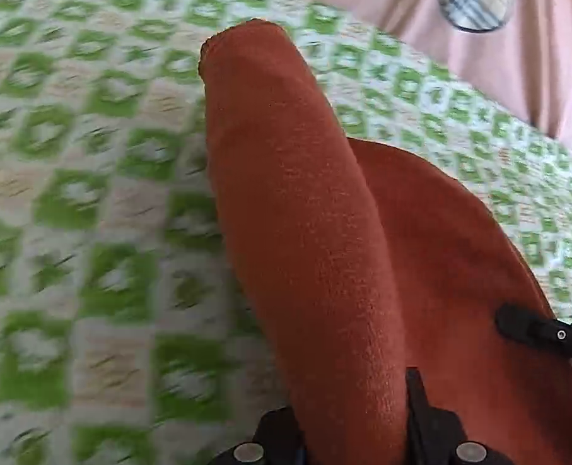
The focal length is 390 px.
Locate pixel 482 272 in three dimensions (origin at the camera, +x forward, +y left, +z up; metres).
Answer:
(0.209, -0.115, -0.022)

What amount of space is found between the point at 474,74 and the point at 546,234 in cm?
23.7

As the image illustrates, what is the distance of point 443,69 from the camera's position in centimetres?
43.6

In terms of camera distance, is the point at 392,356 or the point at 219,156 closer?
the point at 392,356

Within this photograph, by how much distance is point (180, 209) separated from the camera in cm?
23.4

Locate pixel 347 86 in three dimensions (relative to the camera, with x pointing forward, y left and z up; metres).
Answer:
(0.385, -0.058, 0.153)

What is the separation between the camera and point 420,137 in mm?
398

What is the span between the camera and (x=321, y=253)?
115 millimetres

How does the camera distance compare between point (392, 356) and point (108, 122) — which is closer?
point (392, 356)

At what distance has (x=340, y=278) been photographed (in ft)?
0.362

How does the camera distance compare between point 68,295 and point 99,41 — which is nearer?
point 68,295

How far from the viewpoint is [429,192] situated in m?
0.231

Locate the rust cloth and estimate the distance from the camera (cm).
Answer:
[304,233], 11.8 cm

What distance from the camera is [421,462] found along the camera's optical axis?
72mm

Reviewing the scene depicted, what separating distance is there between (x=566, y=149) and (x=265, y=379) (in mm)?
646

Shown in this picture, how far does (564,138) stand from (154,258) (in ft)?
2.155

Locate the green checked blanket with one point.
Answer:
(21, 170)

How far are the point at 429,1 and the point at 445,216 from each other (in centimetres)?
31.4

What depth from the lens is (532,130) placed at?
49.3 cm
